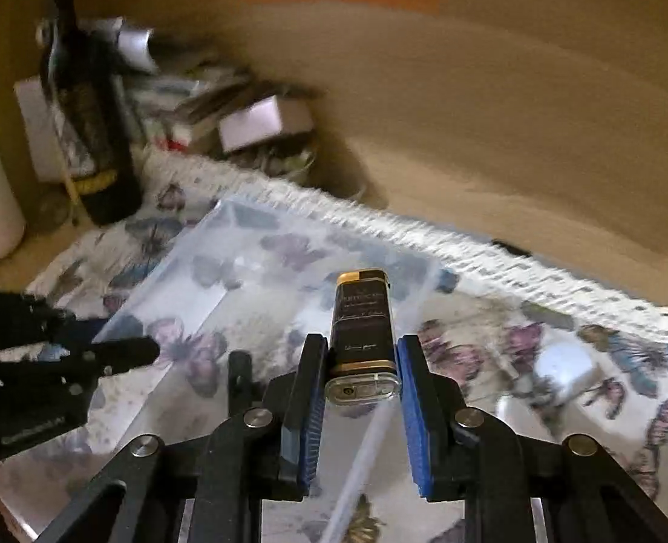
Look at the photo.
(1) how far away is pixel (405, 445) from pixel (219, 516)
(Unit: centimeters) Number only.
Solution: 19.1
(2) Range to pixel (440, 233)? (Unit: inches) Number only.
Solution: 12.5
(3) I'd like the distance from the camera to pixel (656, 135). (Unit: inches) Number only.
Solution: 8.9
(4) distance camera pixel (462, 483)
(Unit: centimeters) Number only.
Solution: 6.4
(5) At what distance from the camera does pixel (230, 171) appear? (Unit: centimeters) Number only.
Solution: 34.1
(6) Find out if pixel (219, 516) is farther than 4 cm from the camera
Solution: Yes.
